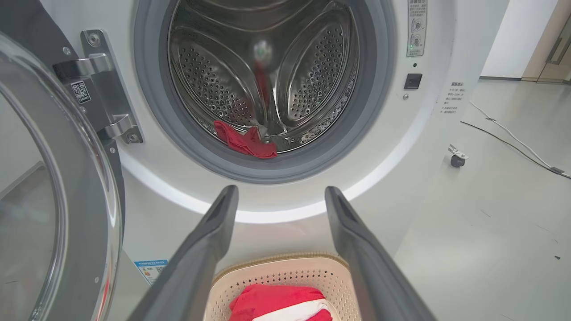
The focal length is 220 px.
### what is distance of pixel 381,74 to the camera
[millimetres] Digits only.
271

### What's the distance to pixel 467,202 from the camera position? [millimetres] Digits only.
738

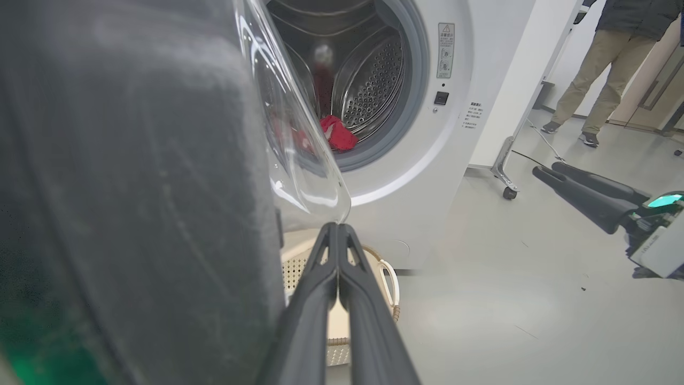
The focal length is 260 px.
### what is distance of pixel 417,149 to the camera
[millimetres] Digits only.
483

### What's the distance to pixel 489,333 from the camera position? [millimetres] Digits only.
568

